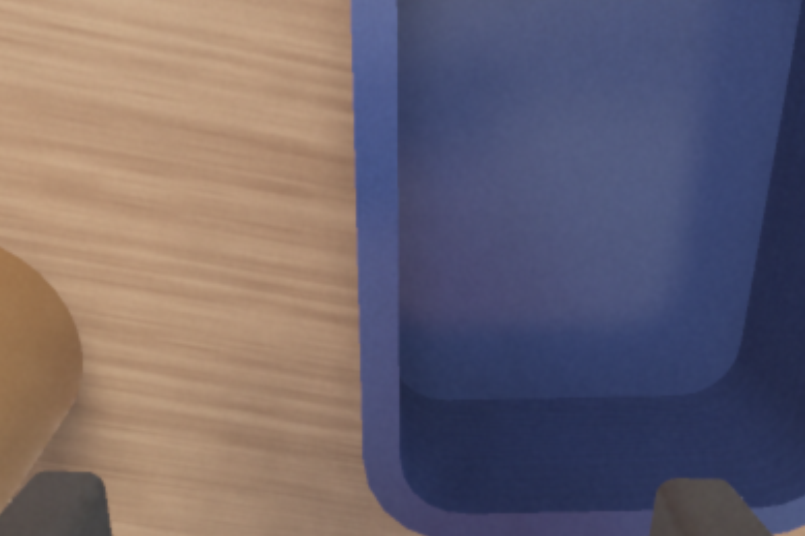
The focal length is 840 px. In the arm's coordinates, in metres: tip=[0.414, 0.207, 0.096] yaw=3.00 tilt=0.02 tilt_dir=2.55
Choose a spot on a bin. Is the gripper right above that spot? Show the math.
Bin: pixel (652, 168)
Going straight down, the gripper lands at: (373, 294)
Error right in the picture ≈ 0.062 m
Error up in the picture ≈ 0.012 m
Picture right, in the arm's axes = (cos(yaw), sin(yaw)) = (cos(3.00), sin(3.00)) = (-0.990, 0.141)
Picture up, in the arm's axes = (-sin(yaw), cos(yaw)) = (-0.141, -0.990)
Move = error right * picture right + error up * picture up = 0.062 * (-0.990, 0.141) + 0.012 * (-0.141, -0.990) = (-0.063, -0.003) m
New position = tip + move = (0.414, 0.207) + (-0.063, -0.003) = (0.351, 0.204) m
Length of the move = sqrt((-0.063)^2 + (-0.003)^2) = 0.063 m
Lined up (within 0.02 m)? 0.063 >= 0.02, so no
